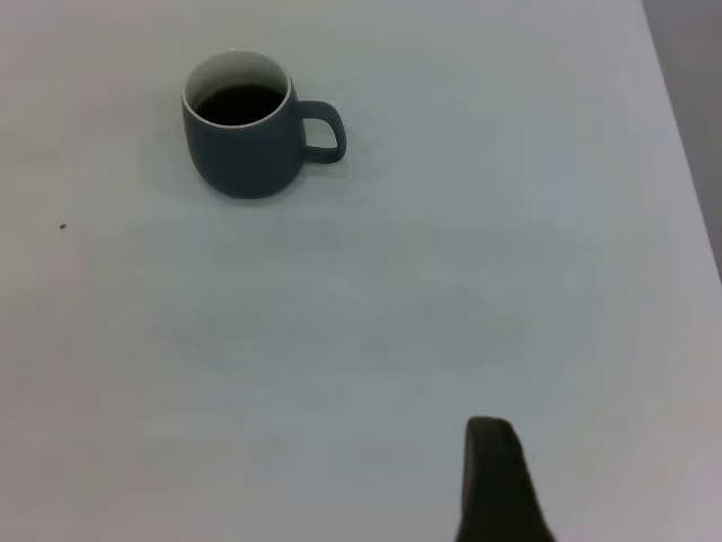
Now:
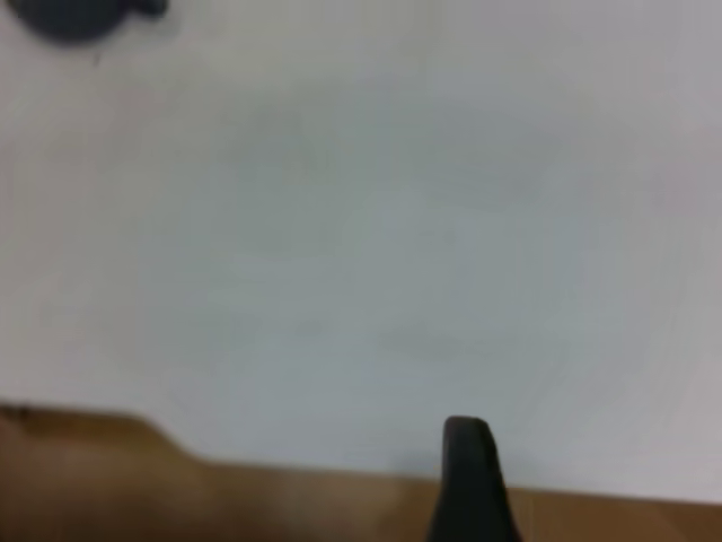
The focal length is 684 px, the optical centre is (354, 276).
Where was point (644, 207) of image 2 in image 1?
[571, 309]
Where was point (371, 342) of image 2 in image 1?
[326, 455]
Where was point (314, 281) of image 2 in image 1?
[266, 399]
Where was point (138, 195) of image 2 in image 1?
[91, 330]
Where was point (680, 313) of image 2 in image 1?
[621, 404]
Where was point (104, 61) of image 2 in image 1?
[63, 213]
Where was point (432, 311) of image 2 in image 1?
[384, 418]
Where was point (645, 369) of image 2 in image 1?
[597, 461]
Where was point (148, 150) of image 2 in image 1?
[102, 288]
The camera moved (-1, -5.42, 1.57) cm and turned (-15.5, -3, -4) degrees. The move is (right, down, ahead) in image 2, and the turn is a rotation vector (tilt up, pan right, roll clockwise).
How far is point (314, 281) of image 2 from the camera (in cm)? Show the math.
Match in image 1: (266, 399)
Lens distortion: small
Corrected for the turn = (266, 399) rotated by (15.5, 3, 4) degrees = (301, 207)
Disparity in y = 207 - 281 = -74 px
Pixels from centre = 207 - 276 = -69 px
Depth = (focal length × move down - pixels from centre × move ahead) / disparity = (684 × (-5.42) - (-69) × 1.57) / (-74) = (-3707.28 - (-108.33)) / (-74) = -3598.95 / (-74) = 48.6 cm
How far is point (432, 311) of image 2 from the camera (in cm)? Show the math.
Match in image 1: (384, 418)
Lens distortion: small
Corrected for the turn = (384, 418) rotated by (15.5, 3, 4) degrees = (416, 234)
Disparity in y = 234 - 311 = -77 px
Pixels from centre = 234 - 276 = -42 px
Depth = (focal length × move down - pixels from centre × move ahead) / disparity = (684 × (-5.42) - (-42) × 1.57) / (-77) = (-3707.28 - (-65.94)) / (-77) = -3641.34 / (-77) = 47.3 cm
